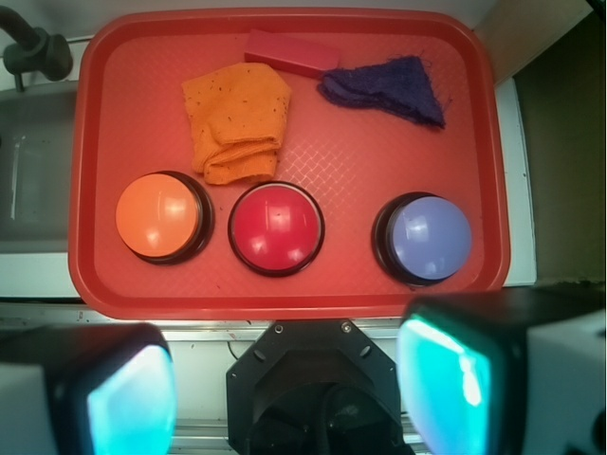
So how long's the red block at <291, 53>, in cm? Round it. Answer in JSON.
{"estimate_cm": 9}
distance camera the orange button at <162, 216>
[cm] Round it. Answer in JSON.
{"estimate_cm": 27}
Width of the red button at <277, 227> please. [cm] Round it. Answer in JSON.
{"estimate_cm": 8}
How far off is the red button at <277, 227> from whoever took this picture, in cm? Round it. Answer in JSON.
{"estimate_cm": 27}
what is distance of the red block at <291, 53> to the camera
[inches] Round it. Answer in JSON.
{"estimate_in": 12}
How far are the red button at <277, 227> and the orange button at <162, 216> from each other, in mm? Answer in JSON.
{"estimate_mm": 101}
